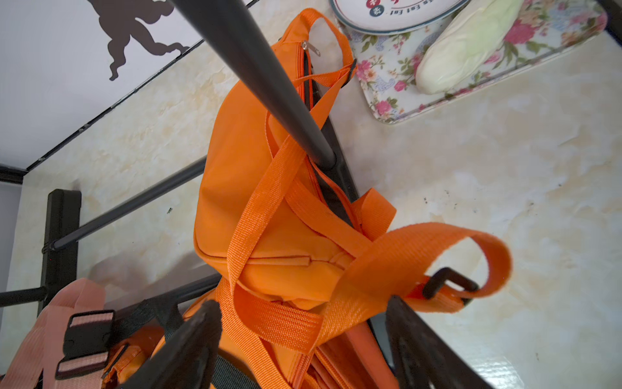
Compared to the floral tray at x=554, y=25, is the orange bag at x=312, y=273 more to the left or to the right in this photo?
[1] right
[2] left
[2]
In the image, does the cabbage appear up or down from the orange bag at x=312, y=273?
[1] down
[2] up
[2]
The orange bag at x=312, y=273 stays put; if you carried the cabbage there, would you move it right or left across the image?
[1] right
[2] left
[2]
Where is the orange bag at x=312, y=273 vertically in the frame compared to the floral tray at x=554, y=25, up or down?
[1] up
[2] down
[2]
